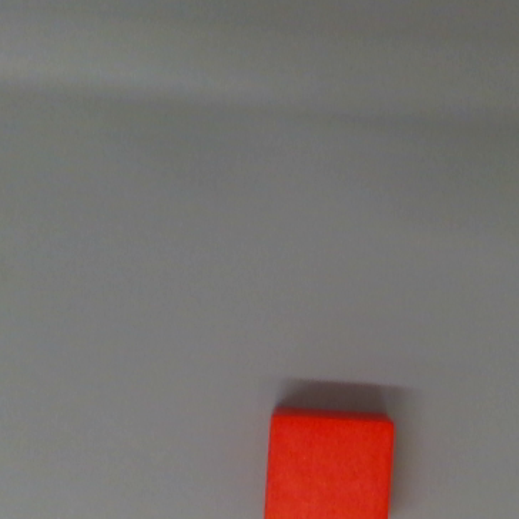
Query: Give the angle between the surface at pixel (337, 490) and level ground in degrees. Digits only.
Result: 4
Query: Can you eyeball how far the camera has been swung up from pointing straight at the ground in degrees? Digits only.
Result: 3
